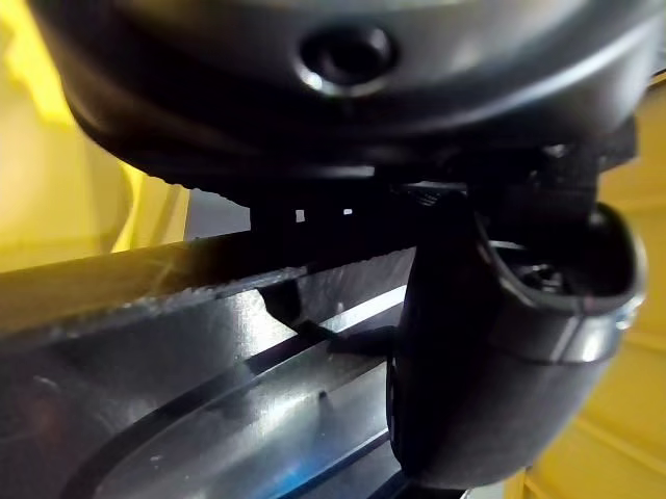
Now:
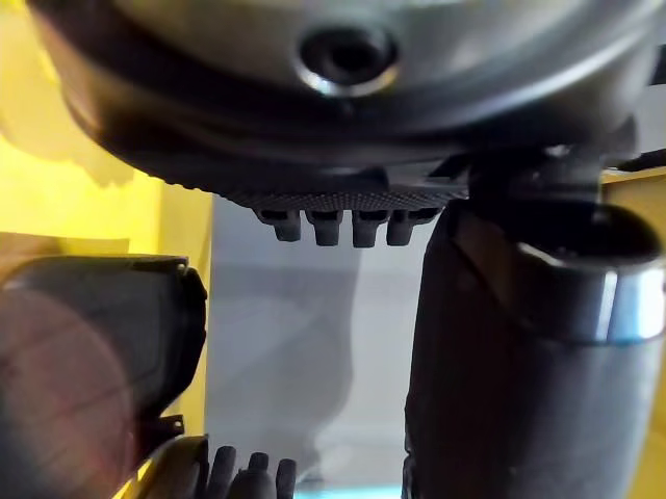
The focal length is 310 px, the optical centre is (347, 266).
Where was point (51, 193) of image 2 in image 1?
out of view
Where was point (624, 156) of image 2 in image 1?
moved
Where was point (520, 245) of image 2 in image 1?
on the gripper
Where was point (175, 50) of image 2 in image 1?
on the gripper
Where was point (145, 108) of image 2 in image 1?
on the gripper
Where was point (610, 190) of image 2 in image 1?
hidden
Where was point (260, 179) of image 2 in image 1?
on the gripper
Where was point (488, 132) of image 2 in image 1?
on the gripper
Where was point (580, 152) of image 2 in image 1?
on the gripper
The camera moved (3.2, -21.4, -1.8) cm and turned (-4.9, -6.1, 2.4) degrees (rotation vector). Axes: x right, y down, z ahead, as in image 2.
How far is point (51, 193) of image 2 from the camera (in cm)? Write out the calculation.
Same point in image 1: out of view, so can't triangulate
Depth ≈ 7.7 cm
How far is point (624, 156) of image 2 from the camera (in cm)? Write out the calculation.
Same point in image 1: it moved, so can't triangulate
Depth ≈ 4.6 cm
